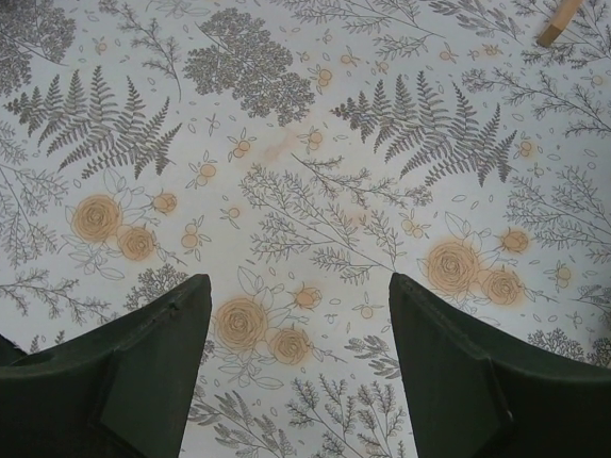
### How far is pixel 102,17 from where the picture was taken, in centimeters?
Depth: 38.1 cm.

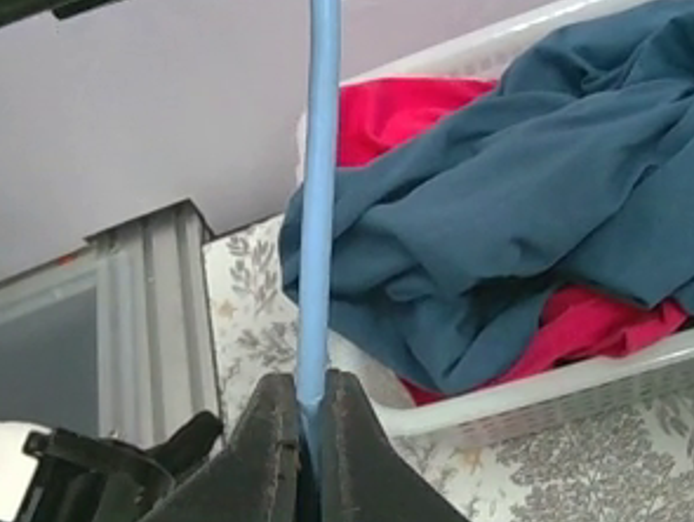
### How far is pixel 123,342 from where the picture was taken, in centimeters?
Depth: 67.9 cm.

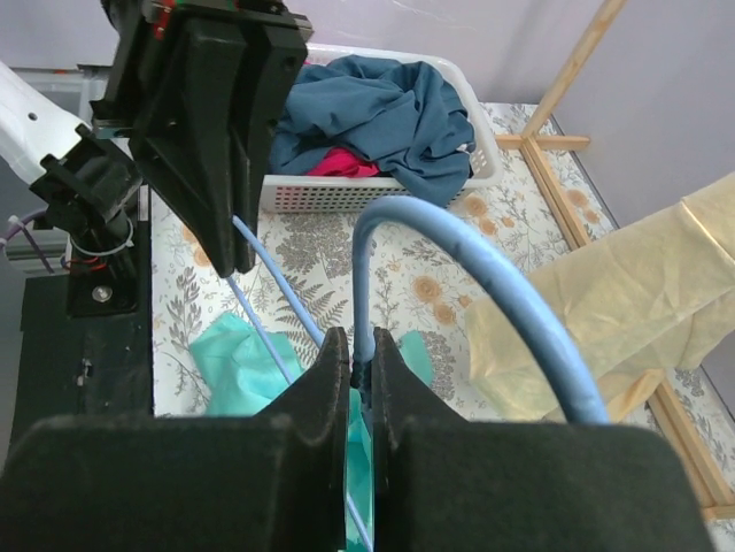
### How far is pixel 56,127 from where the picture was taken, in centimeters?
Depth: 40.1 cm.

